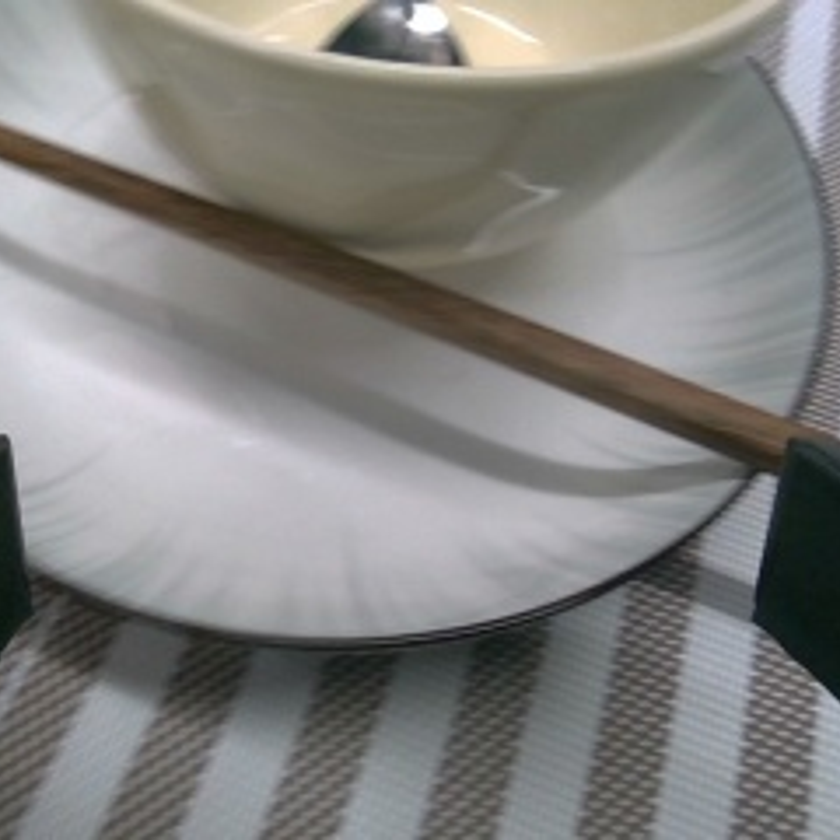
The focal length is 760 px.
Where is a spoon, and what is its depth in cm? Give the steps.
Pixel: (369, 36)
Opposite edges: (341, 33), (449, 33)
Apparent size = 449 − 341 = 108 px
Physical size ≈ 2.1 cm
Distance = focal length × physical size ÷ apparent size = 760 × 2.1 ÷ 108 = 14.8 cm
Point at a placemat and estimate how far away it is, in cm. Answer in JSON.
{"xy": [624, 722], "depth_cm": 12.4}
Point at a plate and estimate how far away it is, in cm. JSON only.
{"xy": [302, 481], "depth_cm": 13.5}
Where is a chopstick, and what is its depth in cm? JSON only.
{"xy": [733, 428], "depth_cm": 10.3}
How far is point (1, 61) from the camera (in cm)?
16.2
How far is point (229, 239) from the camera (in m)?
0.124
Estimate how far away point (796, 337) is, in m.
0.126
